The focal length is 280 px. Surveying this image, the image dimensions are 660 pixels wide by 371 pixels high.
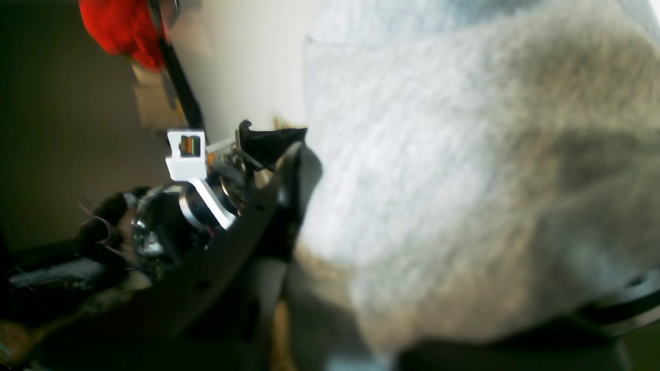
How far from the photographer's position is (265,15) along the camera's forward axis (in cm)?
36.3

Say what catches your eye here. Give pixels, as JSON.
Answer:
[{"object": "red blob", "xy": [121, 29]}]

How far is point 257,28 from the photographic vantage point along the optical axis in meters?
0.390

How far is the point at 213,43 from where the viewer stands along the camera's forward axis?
585 mm

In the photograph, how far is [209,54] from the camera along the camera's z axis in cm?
62.9

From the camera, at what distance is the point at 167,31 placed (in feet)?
3.500

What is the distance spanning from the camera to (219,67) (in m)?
0.587

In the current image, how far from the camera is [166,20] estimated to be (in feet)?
3.373

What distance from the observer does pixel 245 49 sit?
1.457 ft
